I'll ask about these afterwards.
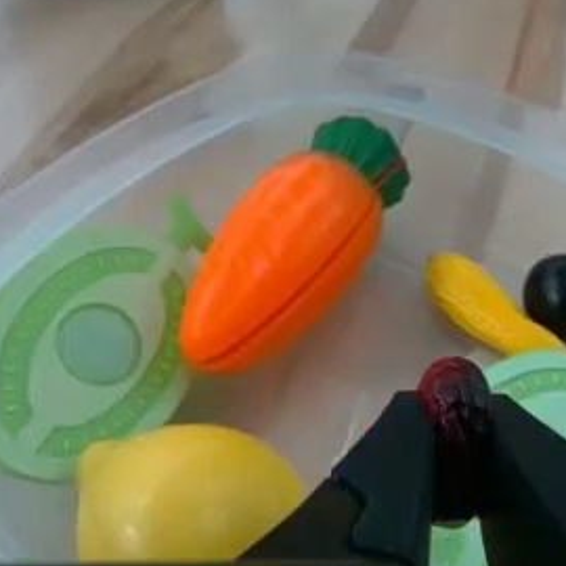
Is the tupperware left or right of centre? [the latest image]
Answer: right
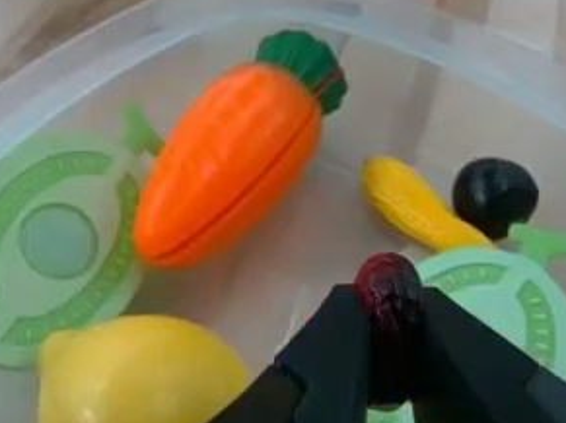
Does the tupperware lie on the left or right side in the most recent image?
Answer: right
